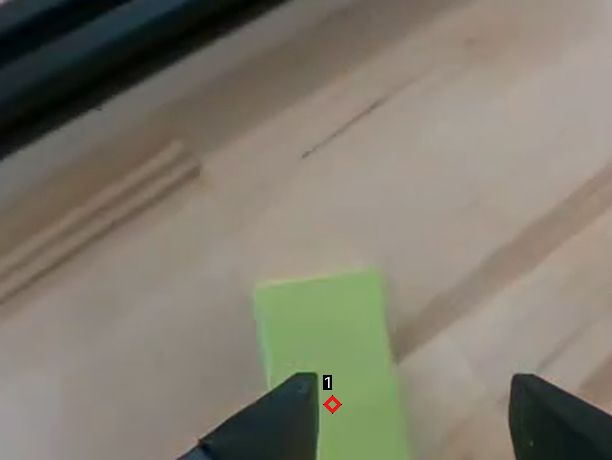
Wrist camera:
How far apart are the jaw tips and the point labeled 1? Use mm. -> 31 mm
